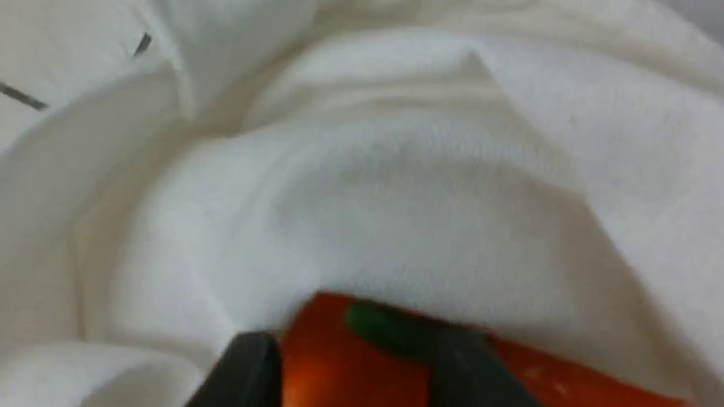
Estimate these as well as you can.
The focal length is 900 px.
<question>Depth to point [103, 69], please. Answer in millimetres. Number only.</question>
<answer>226</answer>
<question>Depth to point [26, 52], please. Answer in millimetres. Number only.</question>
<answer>224</answer>
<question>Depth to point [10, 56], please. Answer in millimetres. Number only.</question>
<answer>223</answer>
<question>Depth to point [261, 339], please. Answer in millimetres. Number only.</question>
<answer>114</answer>
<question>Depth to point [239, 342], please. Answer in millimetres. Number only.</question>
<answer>113</answer>
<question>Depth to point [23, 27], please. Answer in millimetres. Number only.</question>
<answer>223</answer>
